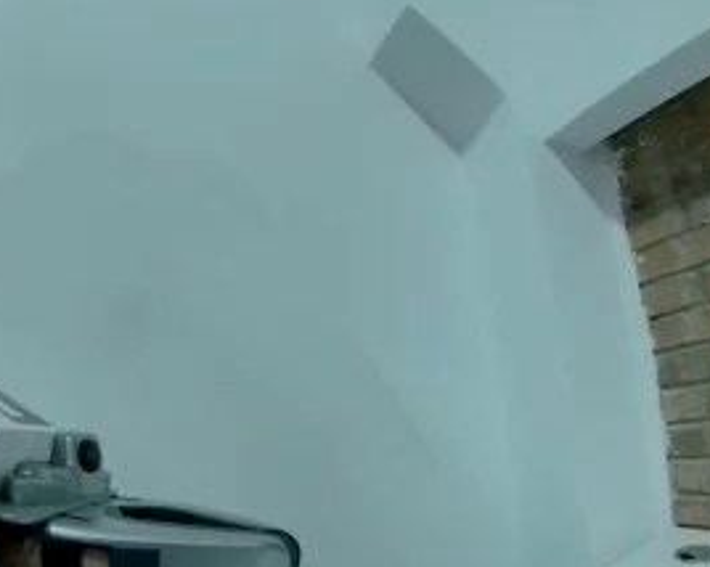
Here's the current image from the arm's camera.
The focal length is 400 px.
<question>Say which is nearer to the lens: point (586,435) or point (197,202).</question>
<answer>Point (586,435).</answer>
<question>Quick one: depth of point (282,425)?</question>
<answer>0.508 meters.</answer>
<question>Need depth of point (207,223) from the camera.</question>
<answer>0.583 meters.</answer>
